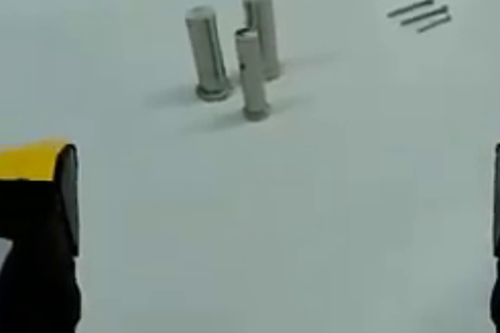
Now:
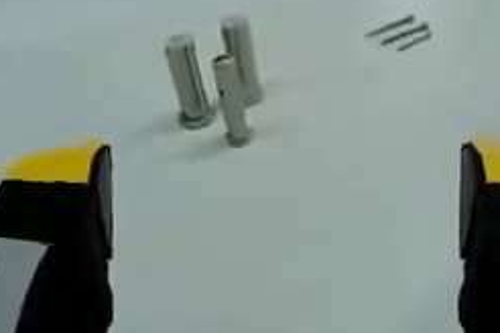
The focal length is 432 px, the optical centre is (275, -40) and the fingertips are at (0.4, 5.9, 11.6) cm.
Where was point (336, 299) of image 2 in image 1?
[355, 282]
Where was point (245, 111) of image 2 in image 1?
[264, 86]
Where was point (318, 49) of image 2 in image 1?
[338, 27]
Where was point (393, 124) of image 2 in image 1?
[413, 106]
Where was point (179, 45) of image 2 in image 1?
[200, 17]
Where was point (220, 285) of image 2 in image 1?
[235, 260]
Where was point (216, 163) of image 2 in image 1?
[234, 136]
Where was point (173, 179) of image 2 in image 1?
[190, 150]
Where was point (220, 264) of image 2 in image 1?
[236, 239]
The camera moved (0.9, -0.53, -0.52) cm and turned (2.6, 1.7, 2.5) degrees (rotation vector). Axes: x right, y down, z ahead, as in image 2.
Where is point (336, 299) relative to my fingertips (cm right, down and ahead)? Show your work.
In image 1: (355, 282)
Lens distortion: too large to triangulate
Depth by eye ≈ 14.9 cm
Right of the camera ≈ 2.7 cm
Down from the camera ≈ 15.3 cm
From the fingertips = (right, down, depth) − fingertips = (2.7, 15.3, 14.9) − (0.4, 5.9, 11.6) = (2.3, 9.4, 3.3) cm
Would closing now pinch that exact spot? no
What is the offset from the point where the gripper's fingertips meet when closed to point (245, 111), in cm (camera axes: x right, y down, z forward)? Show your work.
In image 1: (264, 86)
Lens distortion: too large to triangulate
Depth by eye ≈ 25.9 cm
Right of the camera ≈ -1.9 cm
Down from the camera ≈ 9.5 cm
From the fingertips = (right, down, depth) − fingertips = (-1.9, 9.5, 25.9) − (0.4, 5.9, 11.6) = (-2.3, 3.6, 14.3) cm
Would closing now pinch that exact spot? no
